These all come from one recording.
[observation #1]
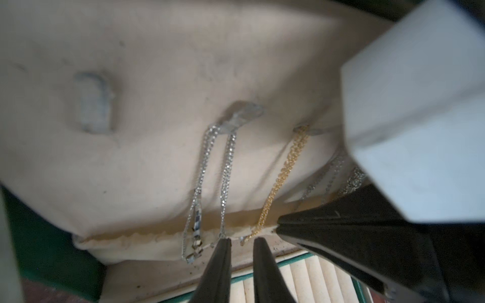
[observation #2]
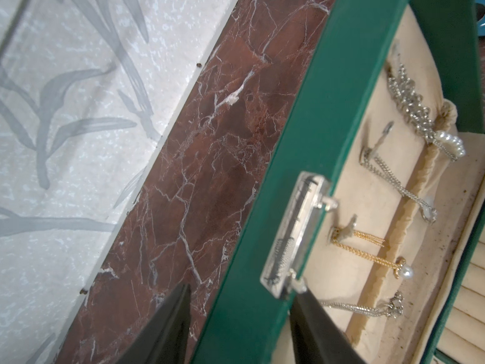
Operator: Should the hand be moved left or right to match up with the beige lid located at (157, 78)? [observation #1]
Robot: left
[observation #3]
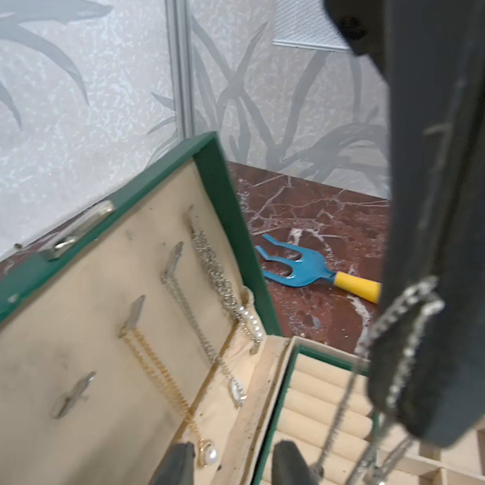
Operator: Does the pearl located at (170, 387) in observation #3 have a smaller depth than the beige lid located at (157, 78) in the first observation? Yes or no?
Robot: no
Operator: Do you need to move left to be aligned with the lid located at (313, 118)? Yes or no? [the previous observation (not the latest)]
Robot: no
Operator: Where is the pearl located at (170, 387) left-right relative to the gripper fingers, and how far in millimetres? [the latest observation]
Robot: left: 35 mm
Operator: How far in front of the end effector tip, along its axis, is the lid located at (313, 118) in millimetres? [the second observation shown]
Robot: around 8 mm
